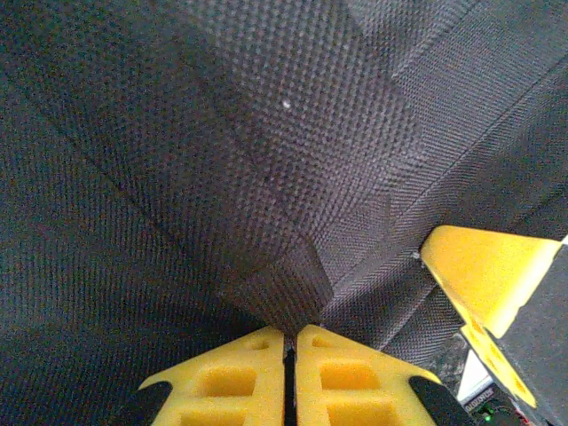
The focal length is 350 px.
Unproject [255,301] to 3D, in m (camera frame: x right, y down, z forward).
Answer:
(-0.007, 0.020, 0.078)

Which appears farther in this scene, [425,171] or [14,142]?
[425,171]

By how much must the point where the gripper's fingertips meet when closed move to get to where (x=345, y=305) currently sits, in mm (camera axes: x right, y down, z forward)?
(19, -3, 24)

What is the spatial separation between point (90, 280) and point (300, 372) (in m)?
0.051

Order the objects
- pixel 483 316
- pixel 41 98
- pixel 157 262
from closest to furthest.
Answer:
pixel 41 98, pixel 157 262, pixel 483 316

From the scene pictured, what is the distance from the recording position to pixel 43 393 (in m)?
0.081

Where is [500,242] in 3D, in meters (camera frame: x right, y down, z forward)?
(0.071, 0.010, 0.114)

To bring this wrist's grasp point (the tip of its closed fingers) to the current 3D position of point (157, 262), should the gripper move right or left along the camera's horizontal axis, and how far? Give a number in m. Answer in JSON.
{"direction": "left", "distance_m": 0.031}

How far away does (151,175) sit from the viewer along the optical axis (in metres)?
0.065

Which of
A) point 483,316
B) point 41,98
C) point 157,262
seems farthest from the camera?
point 483,316

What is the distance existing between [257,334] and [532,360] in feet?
0.266

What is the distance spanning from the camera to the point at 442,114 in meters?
0.109

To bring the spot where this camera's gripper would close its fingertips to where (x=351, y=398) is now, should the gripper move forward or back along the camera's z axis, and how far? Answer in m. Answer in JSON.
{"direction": "back", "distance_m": 0.034}

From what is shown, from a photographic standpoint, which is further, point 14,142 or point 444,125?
point 444,125

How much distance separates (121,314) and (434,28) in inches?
4.34

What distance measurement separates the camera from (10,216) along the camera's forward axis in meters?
0.069

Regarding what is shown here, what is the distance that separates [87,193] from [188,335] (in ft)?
0.147

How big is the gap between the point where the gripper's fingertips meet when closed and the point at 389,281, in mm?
48

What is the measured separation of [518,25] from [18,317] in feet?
0.528

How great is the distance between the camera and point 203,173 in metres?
0.065

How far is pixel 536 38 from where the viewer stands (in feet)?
0.385

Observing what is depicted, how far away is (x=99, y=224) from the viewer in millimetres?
73

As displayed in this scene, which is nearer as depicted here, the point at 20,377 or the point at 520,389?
the point at 20,377

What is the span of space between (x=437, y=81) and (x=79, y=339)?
119mm

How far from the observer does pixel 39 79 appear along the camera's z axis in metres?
0.057

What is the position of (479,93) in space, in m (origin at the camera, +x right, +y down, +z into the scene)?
(0.064, -0.039, 0.114)

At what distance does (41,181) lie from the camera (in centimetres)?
6.7
